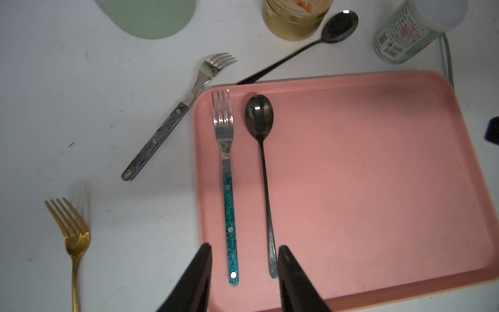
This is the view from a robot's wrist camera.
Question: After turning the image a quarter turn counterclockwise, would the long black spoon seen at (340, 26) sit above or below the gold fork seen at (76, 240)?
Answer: above

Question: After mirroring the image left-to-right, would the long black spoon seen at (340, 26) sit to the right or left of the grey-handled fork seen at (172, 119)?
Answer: left

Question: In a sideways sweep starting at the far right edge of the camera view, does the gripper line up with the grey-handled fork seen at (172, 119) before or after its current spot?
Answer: after

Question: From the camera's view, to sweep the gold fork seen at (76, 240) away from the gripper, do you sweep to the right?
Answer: no

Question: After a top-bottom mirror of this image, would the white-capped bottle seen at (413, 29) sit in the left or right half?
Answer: right

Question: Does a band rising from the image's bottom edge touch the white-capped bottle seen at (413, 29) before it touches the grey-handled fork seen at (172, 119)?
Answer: no

